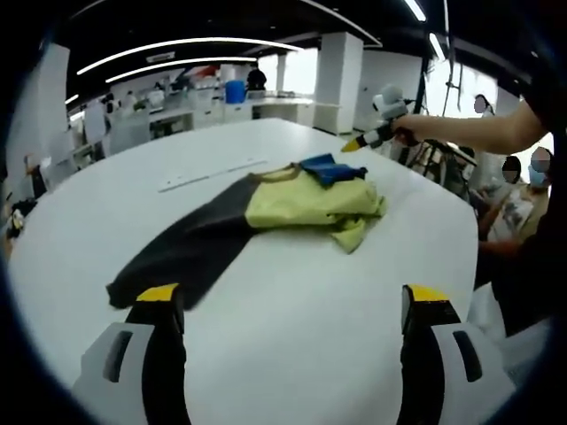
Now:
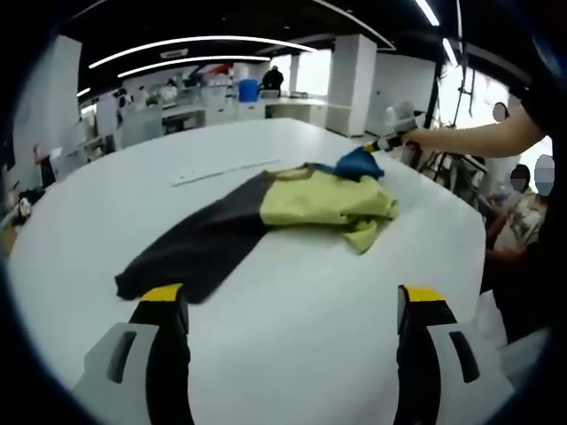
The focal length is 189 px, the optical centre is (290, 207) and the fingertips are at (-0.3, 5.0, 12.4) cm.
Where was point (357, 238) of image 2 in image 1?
[346, 237]
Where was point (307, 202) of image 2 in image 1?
[293, 203]
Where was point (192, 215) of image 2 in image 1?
[179, 221]
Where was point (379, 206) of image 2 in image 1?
[367, 204]
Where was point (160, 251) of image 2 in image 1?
[149, 258]
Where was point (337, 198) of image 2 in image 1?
[323, 198]
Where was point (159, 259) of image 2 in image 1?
[149, 266]
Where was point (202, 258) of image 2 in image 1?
[190, 264]
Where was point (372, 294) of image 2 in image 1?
[363, 293]
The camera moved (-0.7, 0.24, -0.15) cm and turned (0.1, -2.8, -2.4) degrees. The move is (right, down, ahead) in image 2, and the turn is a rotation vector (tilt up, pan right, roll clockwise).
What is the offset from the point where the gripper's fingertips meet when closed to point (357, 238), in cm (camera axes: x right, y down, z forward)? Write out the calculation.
Match in image 1: (346, 237)
Lens distortion: small
With the camera's turn undone = (346, 237) rotated by (-0.1, 2.8, 2.4) degrees = (355, 240)
Parallax in x = 355 - 357 = -2 px, too small to triangulate
Depth ≈ 26.5 cm
Right of the camera ≈ 10.0 cm
Down from the camera ≈ 4.5 cm
Offset = (right, down, depth) - fingertips = (10.0, 4.5, 26.5) - (-0.3, 5.0, 12.4) = (10.3, -0.5, 14.1) cm
Would closing now pinch that exact spot? no
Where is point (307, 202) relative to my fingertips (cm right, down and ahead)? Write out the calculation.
Match in image 1: (293, 203)
Lens distortion: small
With the camera's turn undone = (293, 203) rotated by (-0.1, 2.8, 2.4) degrees = (302, 204)
Parallax in x = 302 - 307 = -5 px, too small to triangulate
Depth ≈ 30.1 cm
Right of the camera = (x - centre x) · depth / focal length = (307 - 290) · 30.1 / 189 = 2.7 cm
Down from the camera = (y - centre y) · depth / focal length = (202 - 207) · 30.1 / 189 = -0.8 cm
Offset = (right, down, depth) - fingertips = (2.7, -0.8, 30.1) - (-0.3, 5.0, 12.4) = (3.0, -5.8, 17.7) cm
Would closing now pinch that exact spot? no
